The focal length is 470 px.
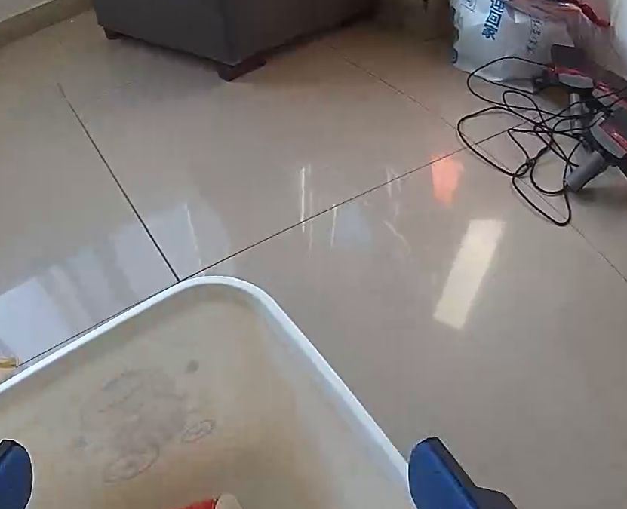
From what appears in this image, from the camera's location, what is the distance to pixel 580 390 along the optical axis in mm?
512

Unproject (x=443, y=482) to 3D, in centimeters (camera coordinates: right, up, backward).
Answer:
(3.1, -4.8, -9.1)

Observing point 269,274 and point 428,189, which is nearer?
point 269,274

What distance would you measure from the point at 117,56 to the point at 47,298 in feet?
2.541

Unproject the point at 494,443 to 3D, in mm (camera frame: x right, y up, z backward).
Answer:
(213, -202, -468)

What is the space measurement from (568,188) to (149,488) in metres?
0.805

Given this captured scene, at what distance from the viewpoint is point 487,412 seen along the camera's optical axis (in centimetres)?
49.3

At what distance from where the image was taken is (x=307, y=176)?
736mm

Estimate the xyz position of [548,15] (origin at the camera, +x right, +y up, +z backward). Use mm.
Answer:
(547, 543, -849)

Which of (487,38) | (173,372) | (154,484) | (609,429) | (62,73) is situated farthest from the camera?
(62,73)

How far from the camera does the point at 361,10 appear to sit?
1.118m

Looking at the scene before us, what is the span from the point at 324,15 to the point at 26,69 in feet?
2.707

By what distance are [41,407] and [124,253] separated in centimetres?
41.8

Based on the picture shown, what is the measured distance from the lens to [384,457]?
0.664 ft

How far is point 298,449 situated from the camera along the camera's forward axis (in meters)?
0.334

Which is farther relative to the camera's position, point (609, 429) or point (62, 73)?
point (62, 73)

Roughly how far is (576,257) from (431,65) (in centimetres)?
58.7

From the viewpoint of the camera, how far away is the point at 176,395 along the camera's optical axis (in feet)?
1.046

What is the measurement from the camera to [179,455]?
379 millimetres

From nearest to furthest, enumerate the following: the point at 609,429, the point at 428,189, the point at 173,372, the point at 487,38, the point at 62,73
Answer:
the point at 173,372 → the point at 609,429 → the point at 428,189 → the point at 487,38 → the point at 62,73

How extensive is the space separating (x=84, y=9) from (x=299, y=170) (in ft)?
4.059

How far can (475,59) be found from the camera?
0.985m

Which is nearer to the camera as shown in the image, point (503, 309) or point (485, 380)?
point (485, 380)
